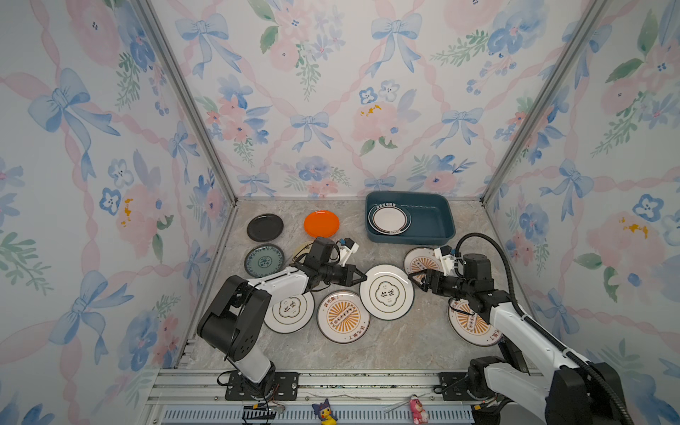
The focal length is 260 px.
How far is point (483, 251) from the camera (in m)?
1.053
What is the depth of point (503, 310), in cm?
57.4
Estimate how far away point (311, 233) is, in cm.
110.1
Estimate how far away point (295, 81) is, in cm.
87.4
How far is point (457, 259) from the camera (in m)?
0.769
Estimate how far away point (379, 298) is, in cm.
84.7
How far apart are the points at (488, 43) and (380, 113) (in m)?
0.371
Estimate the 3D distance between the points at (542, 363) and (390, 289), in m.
0.440
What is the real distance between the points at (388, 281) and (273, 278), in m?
0.432
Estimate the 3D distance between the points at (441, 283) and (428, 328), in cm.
20.9
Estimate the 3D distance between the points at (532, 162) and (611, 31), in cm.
39.4
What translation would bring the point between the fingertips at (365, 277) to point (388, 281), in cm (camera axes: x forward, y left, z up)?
0.9, -7.7, -1.3
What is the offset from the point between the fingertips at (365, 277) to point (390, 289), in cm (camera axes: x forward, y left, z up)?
-0.4, -8.0, -3.8
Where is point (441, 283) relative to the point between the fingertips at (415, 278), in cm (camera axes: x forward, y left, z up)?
-9.2, -4.8, 0.3
